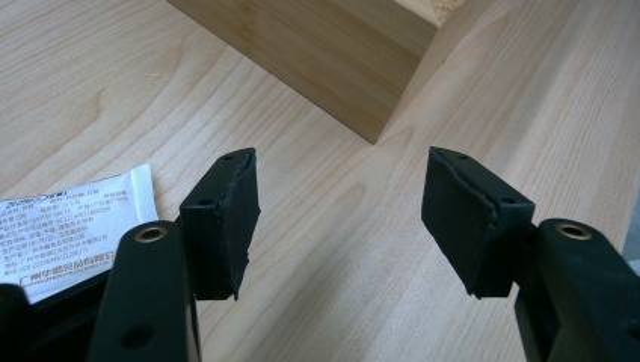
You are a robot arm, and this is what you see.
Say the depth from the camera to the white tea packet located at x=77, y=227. 12.8 cm
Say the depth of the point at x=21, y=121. 15.1 cm
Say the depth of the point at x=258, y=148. 16.3 cm
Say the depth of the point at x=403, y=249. 15.2 cm
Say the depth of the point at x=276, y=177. 15.8 cm
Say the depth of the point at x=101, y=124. 15.6 cm
